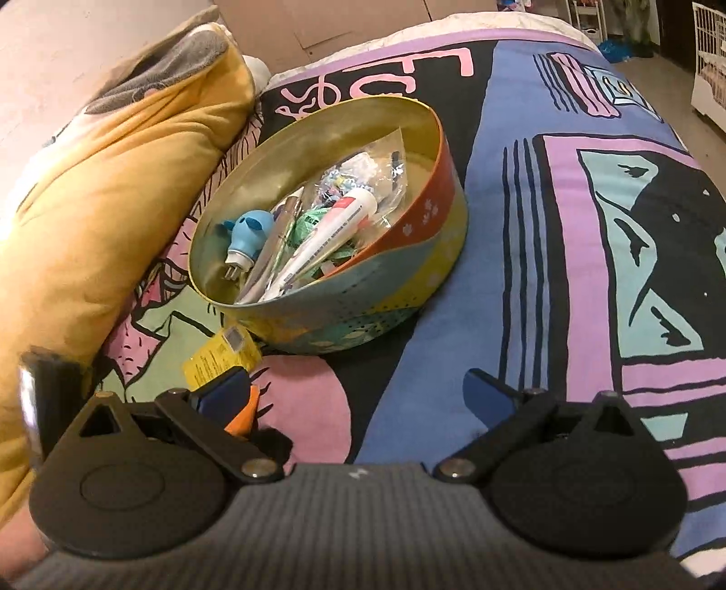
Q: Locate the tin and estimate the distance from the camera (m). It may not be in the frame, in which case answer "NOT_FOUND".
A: 409,291, 0.246 metres
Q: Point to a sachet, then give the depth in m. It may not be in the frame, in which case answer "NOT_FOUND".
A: 218,359, 0.316 metres
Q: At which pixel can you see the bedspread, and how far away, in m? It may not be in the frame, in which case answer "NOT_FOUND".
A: 567,272, 0.219 metres
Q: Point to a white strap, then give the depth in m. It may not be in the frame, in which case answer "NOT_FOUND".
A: NOT_FOUND
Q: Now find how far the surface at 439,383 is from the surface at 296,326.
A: 0.109 metres
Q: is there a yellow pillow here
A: yes
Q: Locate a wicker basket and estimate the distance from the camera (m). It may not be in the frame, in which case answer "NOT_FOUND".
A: NOT_FOUND
